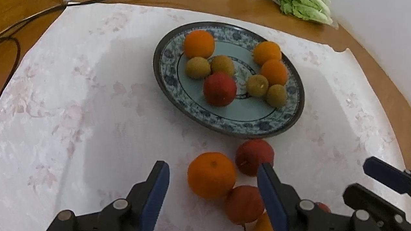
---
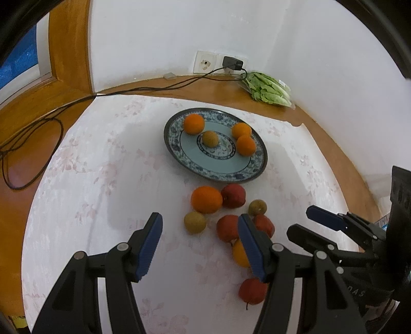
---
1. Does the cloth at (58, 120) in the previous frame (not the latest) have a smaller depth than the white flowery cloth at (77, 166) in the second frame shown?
Yes.
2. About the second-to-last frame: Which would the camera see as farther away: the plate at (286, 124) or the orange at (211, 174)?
The plate.
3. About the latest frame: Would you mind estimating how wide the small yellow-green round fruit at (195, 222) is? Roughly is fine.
~1 inch.
